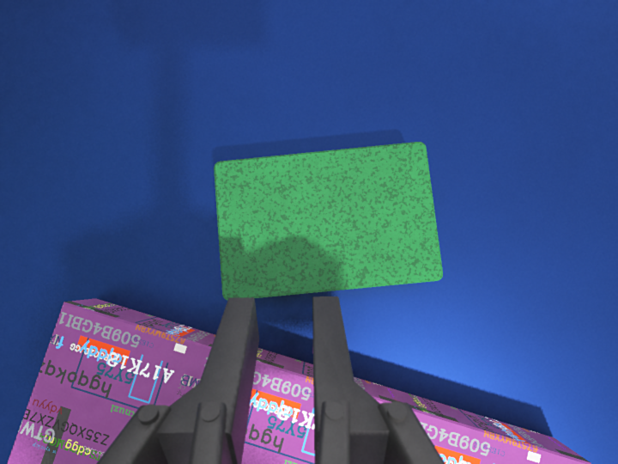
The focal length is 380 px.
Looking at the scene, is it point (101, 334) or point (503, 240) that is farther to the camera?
point (503, 240)

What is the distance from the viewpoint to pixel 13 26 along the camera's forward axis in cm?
21.7

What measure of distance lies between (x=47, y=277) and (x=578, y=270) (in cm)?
27.4

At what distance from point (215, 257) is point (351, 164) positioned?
0.085 metres

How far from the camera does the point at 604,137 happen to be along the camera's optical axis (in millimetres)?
203

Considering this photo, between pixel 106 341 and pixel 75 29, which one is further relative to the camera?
pixel 75 29

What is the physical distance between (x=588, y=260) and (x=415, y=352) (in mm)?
100

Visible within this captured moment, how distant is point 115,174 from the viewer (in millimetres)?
206

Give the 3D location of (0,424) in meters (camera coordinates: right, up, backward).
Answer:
(-0.155, -0.097, -0.193)

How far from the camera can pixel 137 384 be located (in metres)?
0.168

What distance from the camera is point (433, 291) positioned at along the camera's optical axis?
7.70 inches

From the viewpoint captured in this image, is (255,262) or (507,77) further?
(507,77)

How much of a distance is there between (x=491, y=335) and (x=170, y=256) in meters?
0.169

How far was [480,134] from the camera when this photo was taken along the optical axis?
20.4 centimetres

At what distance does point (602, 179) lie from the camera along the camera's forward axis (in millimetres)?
200

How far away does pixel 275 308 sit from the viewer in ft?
0.644

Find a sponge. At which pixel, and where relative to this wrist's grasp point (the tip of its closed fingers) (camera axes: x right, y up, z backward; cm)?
(326, 221), offset (1.7, 3.6, -3.9)

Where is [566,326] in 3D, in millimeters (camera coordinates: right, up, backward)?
(129, -47, -192)
